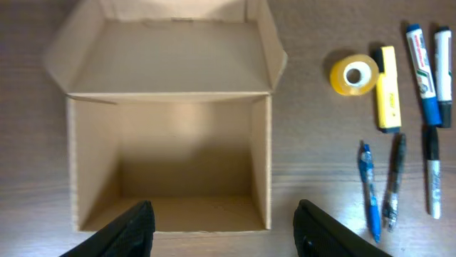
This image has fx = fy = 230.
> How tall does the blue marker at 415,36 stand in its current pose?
approximately 1.6 centimeters
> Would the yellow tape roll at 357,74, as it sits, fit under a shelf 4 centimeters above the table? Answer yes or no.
yes
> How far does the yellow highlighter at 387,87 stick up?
approximately 1.7 centimeters
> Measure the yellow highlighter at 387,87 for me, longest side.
approximately 11.6 centimeters
